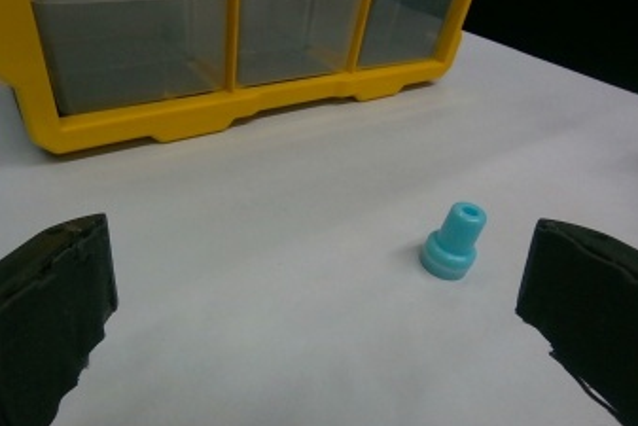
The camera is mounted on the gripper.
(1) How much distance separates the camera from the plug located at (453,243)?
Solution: 8.2in.
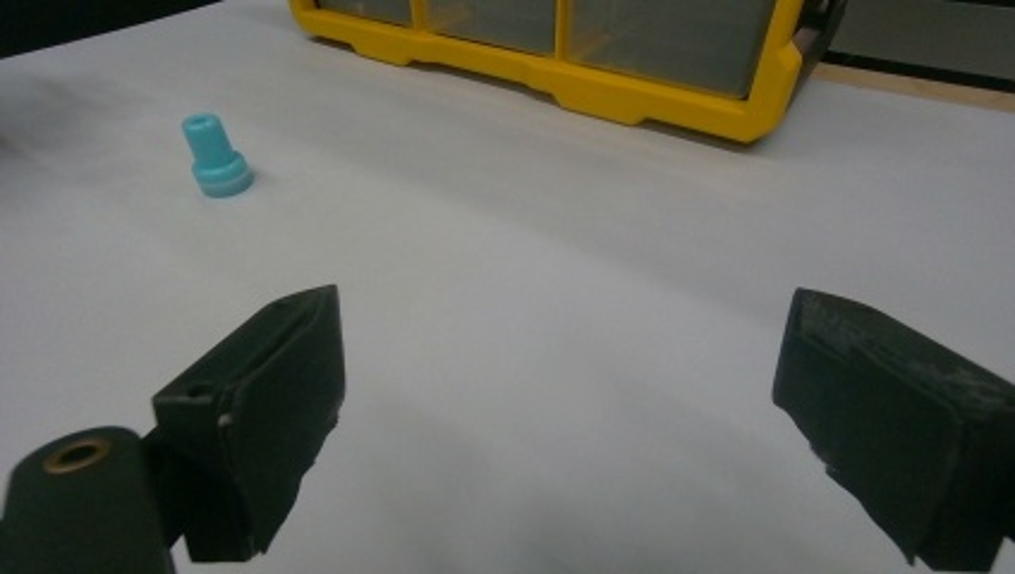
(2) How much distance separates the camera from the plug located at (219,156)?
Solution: 10.3in.
